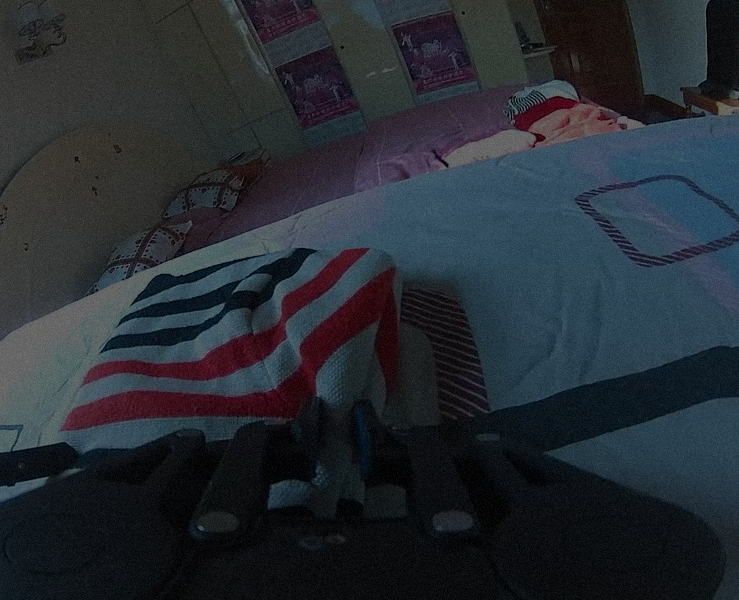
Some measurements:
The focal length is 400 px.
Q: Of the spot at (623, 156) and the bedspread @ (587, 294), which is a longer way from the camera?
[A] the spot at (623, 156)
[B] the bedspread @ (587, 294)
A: [A] the spot at (623, 156)
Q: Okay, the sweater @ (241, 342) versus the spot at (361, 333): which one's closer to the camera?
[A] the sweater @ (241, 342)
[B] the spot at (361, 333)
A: [B] the spot at (361, 333)
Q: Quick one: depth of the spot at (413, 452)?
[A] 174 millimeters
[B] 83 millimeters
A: [B] 83 millimeters
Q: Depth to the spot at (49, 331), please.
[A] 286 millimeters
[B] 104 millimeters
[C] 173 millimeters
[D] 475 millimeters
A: [D] 475 millimeters
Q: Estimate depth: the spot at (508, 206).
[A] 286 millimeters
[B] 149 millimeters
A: [A] 286 millimeters
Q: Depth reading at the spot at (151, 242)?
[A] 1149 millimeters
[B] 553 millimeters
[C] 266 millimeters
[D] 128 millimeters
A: [A] 1149 millimeters
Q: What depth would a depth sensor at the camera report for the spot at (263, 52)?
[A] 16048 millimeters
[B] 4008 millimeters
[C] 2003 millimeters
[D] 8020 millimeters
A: [C] 2003 millimeters
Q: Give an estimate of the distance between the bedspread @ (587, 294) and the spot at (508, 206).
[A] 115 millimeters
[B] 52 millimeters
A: [A] 115 millimeters
